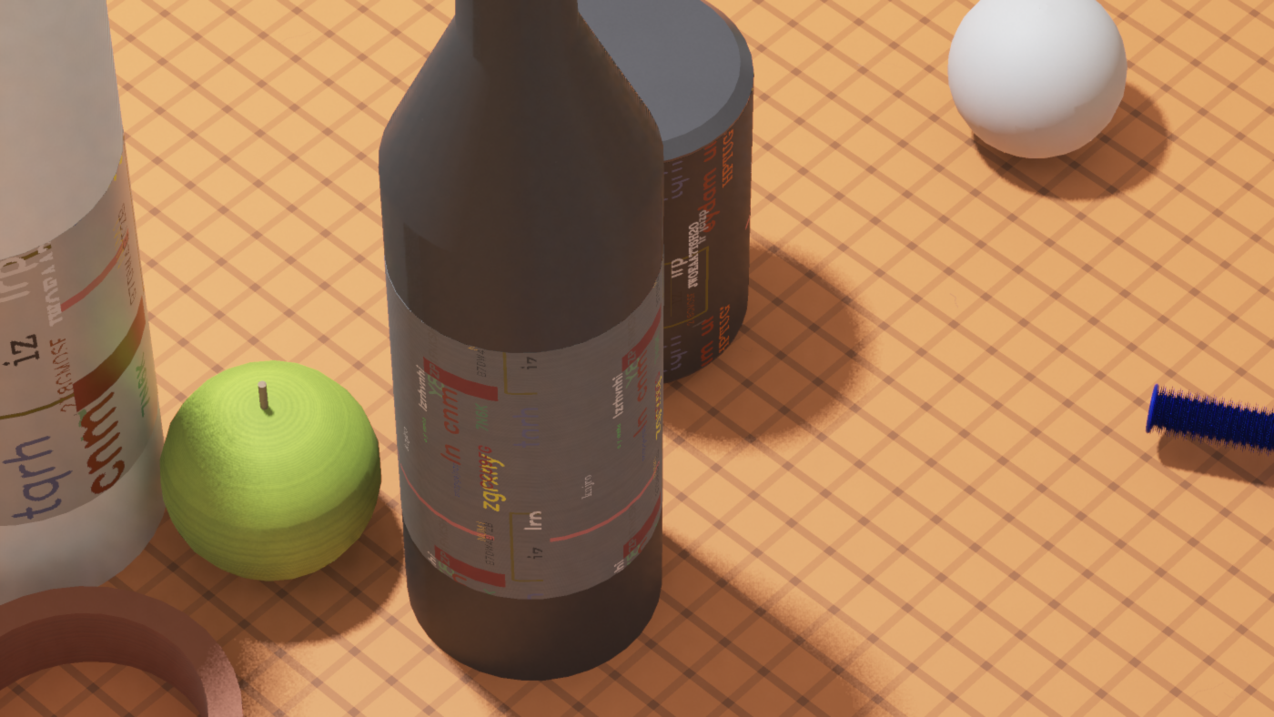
The camera depth at the ball at (1037, 74) is 1.42 metres.
A string stretched from the ball at (1037, 74) to the spot at (48, 297) would measure 0.34 metres.
The spot at (530, 427) appears at a camera distance of 1.24 metres.
